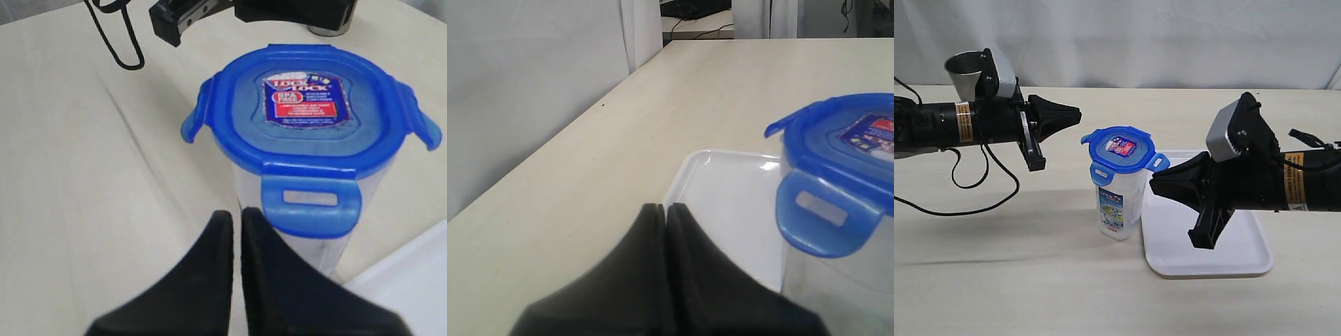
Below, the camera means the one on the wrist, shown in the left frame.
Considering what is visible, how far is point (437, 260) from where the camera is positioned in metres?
0.293

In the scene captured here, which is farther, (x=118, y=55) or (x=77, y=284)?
(x=118, y=55)

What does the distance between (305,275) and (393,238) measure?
275 mm

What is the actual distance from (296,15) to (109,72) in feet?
1.081

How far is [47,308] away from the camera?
0.280 m

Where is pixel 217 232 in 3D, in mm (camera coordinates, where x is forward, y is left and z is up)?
(96, 2, -22)

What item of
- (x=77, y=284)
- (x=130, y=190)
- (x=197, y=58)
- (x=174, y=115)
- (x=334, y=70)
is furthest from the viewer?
(x=197, y=58)

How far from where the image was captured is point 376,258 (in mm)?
297

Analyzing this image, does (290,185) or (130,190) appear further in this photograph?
(130,190)

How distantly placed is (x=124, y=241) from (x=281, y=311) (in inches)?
11.12

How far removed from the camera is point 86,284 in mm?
291

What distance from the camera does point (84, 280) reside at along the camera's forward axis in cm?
29.4

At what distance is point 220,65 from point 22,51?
0.312m

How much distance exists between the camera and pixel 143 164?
14.79 inches

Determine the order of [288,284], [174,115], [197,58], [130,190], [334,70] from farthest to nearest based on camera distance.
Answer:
[197,58] → [174,115] → [130,190] → [334,70] → [288,284]

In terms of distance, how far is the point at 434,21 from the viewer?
1.791ft

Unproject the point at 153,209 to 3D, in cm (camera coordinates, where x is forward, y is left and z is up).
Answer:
(33.7, 6.8, -5.5)

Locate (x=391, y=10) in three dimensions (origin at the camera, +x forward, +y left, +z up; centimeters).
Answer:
(57.4, -27.7, 23.4)

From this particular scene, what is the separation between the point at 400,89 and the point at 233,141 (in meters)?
0.084

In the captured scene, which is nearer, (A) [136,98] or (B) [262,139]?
(B) [262,139]

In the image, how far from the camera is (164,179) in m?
0.360

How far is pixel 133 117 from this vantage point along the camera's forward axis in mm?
427

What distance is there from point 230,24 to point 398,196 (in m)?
0.378
